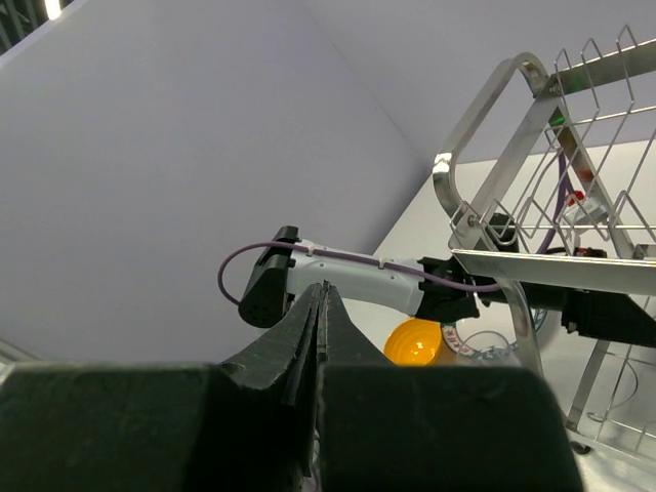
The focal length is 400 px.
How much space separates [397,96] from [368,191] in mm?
271

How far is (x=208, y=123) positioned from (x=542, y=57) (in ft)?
2.360

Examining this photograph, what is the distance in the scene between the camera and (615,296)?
17.44 inches

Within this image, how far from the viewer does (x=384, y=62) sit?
103.4 cm

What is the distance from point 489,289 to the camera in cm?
49.9

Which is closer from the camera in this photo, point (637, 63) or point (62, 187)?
point (637, 63)

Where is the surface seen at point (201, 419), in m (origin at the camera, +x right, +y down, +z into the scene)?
(-0.011, 0.014, 0.032)

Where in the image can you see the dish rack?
[492, 104]

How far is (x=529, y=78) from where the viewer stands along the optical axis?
0.406m

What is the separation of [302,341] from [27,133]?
91.4 cm

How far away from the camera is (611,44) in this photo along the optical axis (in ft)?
2.237

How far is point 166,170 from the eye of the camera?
2.911 feet

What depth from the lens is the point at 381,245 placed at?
114.5 cm

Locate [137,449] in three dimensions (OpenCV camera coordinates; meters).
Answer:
(-0.015, 0.015, 0.030)

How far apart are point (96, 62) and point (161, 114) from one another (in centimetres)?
15.1

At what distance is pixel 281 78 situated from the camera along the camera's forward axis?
3.348 ft

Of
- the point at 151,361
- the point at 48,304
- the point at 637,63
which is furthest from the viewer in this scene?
the point at 151,361

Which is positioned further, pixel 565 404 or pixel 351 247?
pixel 351 247
